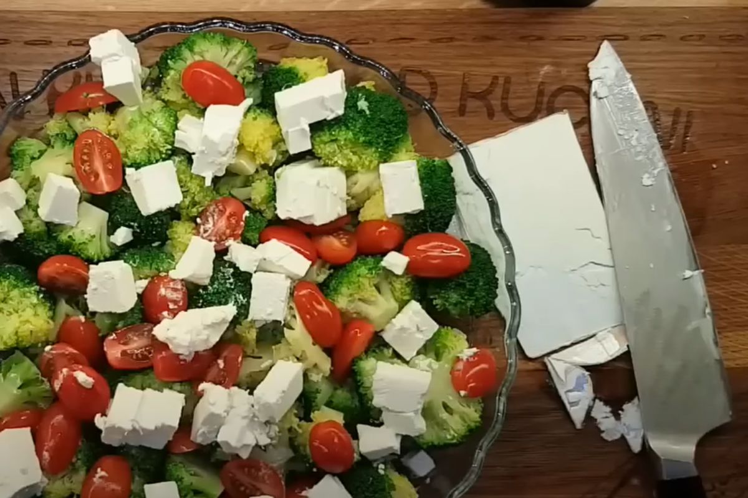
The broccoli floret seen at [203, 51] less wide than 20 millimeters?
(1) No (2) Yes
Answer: (1)
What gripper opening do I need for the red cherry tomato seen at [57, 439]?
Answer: 20 millimeters
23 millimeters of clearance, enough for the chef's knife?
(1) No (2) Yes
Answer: (1)
